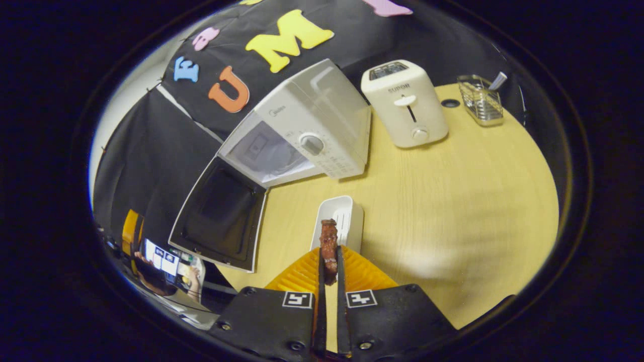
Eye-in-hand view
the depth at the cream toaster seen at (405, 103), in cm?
20.1 centimetres
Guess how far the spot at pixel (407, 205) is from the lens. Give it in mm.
239 millimetres
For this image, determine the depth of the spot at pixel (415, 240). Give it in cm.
19.8 centimetres
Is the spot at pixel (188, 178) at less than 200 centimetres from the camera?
Yes
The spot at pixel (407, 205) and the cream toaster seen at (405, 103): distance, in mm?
190 millimetres
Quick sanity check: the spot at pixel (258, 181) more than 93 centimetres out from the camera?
No
